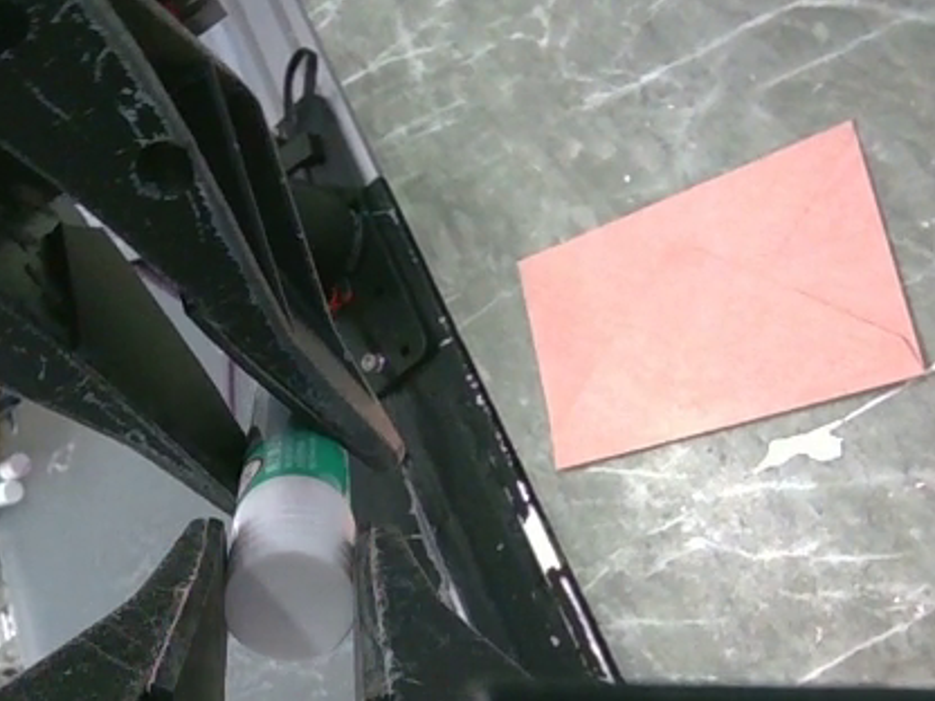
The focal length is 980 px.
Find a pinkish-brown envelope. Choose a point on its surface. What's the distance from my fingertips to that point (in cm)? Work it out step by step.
Where the fingertips would meet: at (303, 540), depth ≈ 14.9 cm
Pinkish-brown envelope: at (718, 311), depth ≈ 42.6 cm
Ahead = object depth − fingertip depth = 42.6 − 14.9 = 27.7 cm
Right of the fingertips ≈ 17.1 cm
Down from the fingertips ≈ -6.5 cm
Distance = √(ahead² + right² + down²) = √(27.7² + 17.1² + (-6.5)²) = 33.2 cm
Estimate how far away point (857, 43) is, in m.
0.40
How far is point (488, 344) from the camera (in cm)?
51.4
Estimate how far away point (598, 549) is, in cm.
46.1
